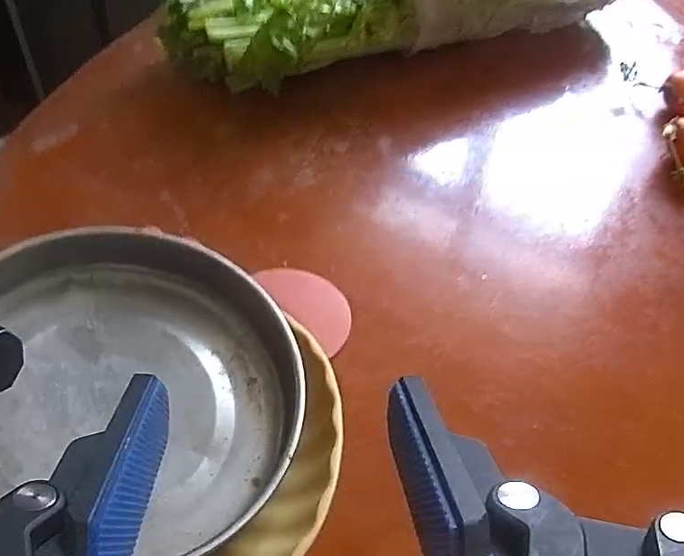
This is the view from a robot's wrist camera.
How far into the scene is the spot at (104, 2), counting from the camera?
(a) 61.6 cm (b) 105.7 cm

b

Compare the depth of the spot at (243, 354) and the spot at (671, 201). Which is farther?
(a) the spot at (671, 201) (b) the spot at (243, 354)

a

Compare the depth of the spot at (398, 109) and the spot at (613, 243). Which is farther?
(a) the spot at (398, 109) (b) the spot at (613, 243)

a

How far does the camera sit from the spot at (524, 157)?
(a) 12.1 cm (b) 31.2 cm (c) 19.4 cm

b

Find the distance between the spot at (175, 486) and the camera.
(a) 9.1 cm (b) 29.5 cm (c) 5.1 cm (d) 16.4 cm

d

